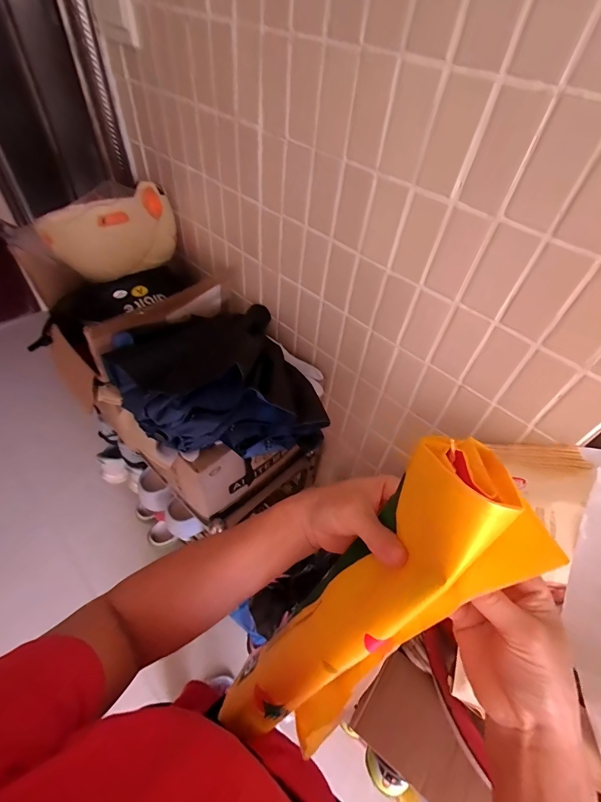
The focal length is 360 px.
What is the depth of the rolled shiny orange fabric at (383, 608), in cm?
28.5
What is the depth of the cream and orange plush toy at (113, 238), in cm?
65.0
